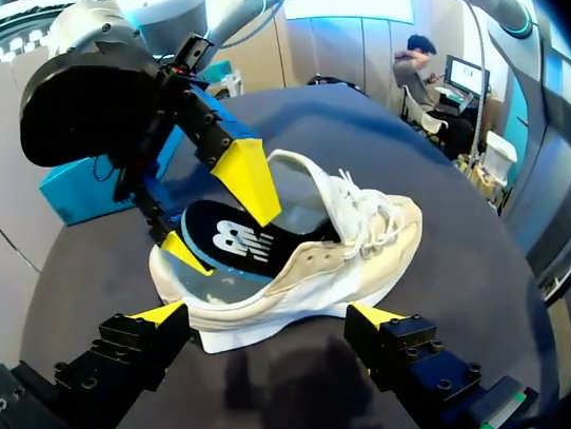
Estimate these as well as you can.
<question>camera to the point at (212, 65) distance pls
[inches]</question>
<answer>57.8 inches</answer>
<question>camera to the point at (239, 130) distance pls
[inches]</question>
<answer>4.0 inches</answer>
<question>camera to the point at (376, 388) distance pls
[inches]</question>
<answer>5.9 inches</answer>
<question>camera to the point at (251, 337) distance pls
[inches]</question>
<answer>7.4 inches</answer>
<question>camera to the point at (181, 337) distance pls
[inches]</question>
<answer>3.4 inches</answer>
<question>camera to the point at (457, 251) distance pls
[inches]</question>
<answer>9.5 inches</answer>
